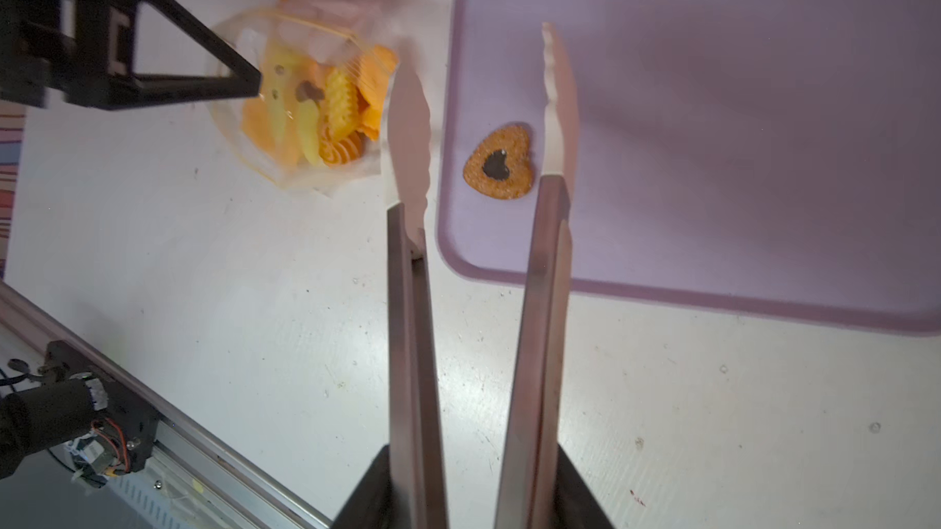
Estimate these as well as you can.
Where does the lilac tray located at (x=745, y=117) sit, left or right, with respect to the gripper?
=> right
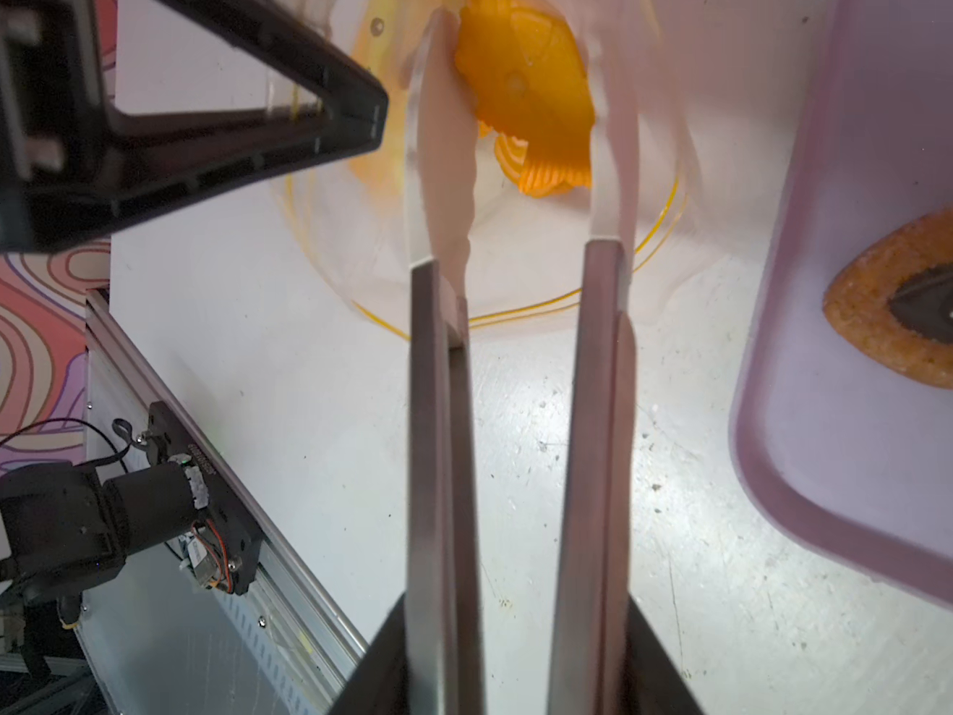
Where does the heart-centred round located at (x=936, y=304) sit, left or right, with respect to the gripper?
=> right
